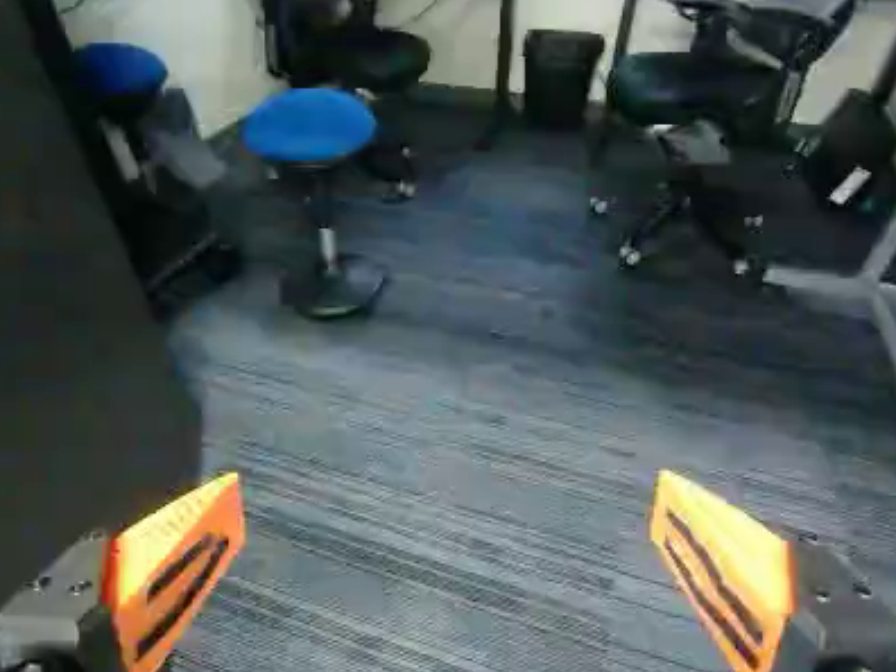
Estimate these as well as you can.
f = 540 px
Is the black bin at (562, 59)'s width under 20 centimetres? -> No.
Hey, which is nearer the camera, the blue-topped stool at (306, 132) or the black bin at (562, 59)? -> The blue-topped stool.
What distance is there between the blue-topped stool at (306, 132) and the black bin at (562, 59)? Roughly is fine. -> Approximately 173 centimetres.
